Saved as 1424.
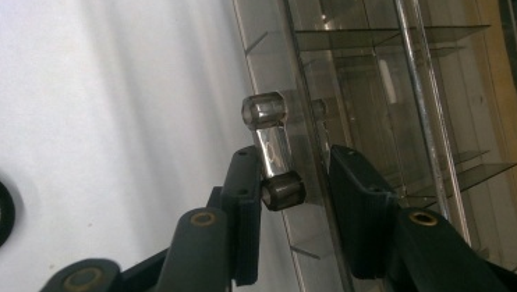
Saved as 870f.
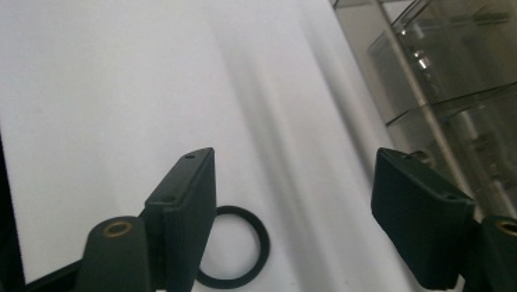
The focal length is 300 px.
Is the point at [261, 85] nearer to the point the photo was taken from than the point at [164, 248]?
no

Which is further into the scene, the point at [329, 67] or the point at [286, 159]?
the point at [329, 67]

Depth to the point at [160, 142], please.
0.184 m

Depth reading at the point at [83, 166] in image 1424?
0.146 m

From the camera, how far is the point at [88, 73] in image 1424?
0.151 m

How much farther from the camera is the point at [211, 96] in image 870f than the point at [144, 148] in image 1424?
0.044 m

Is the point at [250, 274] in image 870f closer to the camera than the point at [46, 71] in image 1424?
no

